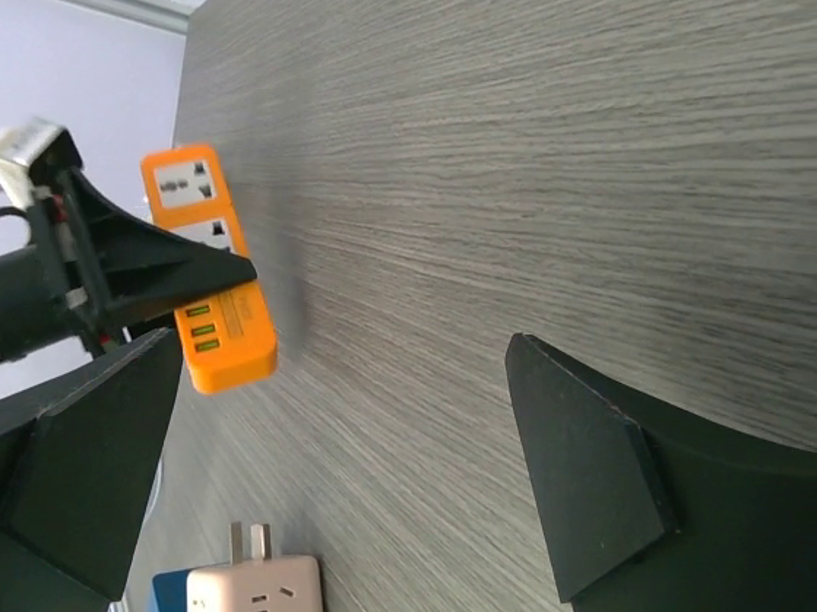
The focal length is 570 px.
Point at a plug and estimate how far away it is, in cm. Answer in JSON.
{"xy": [266, 590], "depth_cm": 27.2}
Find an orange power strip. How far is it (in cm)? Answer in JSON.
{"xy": [227, 330], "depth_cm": 30.0}
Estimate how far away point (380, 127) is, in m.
0.279
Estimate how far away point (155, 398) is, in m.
0.132
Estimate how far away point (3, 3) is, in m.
0.619
